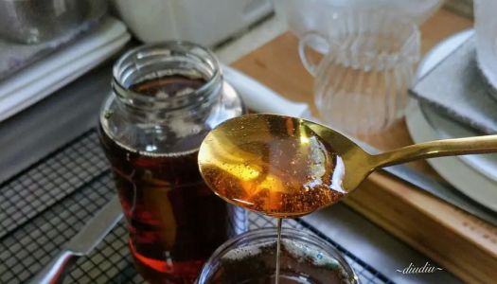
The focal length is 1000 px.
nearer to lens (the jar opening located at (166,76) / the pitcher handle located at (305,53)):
The jar opening
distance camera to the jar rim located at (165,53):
63.7 cm
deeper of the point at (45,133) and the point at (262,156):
The point at (45,133)
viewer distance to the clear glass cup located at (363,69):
70.0 cm
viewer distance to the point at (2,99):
72.1 cm
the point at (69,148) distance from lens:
74.3 cm
